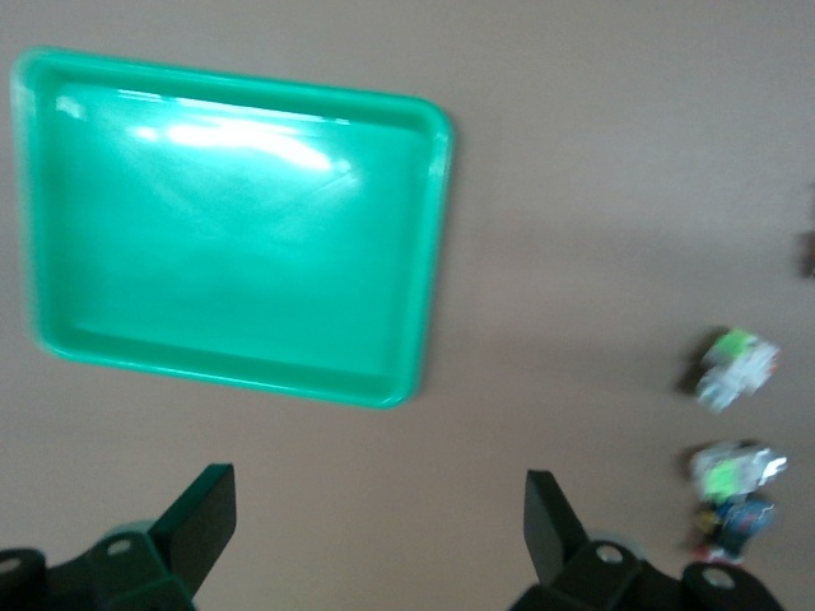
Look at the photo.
TCP line-up move for the green tray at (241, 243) (cm): left by 13, up by 10
the green tray along-axis offset from the gripper tips (cm): 26
